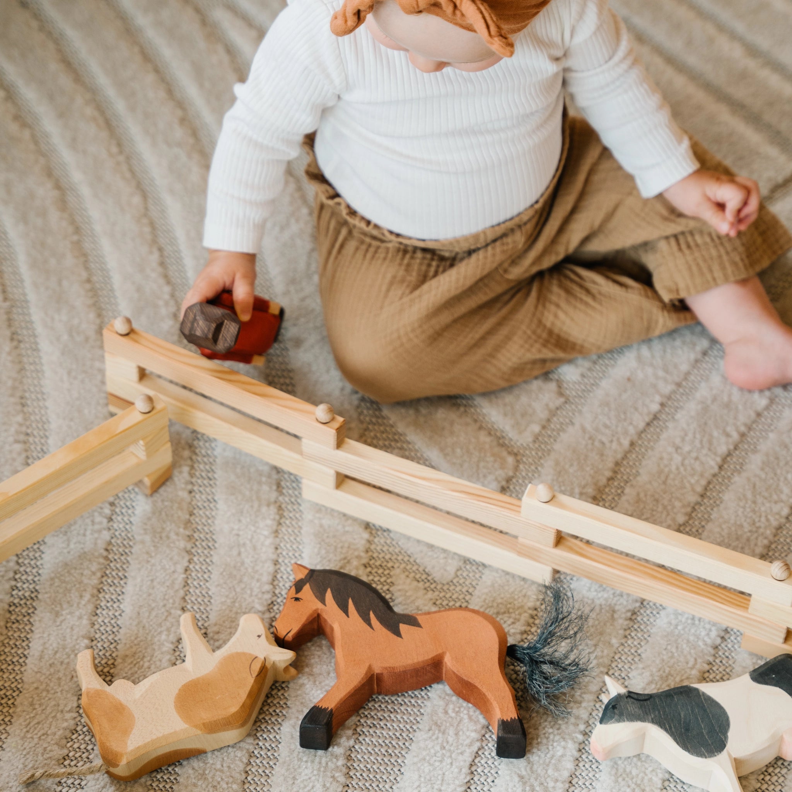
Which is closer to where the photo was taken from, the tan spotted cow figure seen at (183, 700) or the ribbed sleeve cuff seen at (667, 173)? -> the tan spotted cow figure
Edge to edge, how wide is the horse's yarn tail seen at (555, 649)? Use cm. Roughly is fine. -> 5 cm
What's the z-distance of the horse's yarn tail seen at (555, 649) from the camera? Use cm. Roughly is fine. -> 83 cm
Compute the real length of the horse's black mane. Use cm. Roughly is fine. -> 8 cm
